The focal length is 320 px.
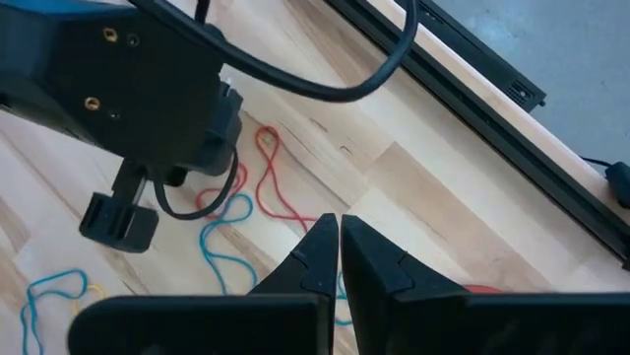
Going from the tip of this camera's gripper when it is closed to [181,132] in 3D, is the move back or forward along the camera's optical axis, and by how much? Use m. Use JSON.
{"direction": "forward", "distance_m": 0.052}

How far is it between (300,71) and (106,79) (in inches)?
8.45

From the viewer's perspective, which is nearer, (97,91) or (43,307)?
(97,91)

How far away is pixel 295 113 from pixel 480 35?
3.372ft

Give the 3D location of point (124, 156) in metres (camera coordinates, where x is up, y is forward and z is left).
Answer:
(0.009, 0.143, 0.085)

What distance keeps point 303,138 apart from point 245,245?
123 millimetres

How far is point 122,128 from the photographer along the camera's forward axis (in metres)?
0.138

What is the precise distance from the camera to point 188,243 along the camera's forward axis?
0.337 metres

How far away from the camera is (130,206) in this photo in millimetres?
247

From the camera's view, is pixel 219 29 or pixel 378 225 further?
pixel 219 29

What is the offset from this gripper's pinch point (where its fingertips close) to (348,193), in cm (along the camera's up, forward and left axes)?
(0.3, 20.1, -2.4)

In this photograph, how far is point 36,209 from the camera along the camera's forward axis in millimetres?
367

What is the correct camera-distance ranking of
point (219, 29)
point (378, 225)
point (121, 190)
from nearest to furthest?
point (121, 190)
point (378, 225)
point (219, 29)

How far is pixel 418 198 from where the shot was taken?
0.299 metres

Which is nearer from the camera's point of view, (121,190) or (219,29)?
(121,190)

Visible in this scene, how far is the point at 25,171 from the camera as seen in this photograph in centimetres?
37.0

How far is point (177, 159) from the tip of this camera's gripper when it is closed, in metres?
0.103

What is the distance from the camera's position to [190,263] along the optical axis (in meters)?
0.336

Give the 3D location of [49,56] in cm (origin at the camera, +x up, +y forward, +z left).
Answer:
(4.4, 11.5, 9.6)

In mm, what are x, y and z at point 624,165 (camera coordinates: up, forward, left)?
(10, 269, -265)

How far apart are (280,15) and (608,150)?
1180 millimetres

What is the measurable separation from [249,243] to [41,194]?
257 mm

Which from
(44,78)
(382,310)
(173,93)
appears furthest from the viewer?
(173,93)

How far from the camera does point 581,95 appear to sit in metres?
1.015

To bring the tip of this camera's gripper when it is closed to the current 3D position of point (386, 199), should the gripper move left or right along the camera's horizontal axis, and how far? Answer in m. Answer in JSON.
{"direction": "right", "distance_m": 0.059}

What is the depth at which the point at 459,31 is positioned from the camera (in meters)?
0.650

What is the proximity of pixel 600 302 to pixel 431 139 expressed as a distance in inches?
10.96
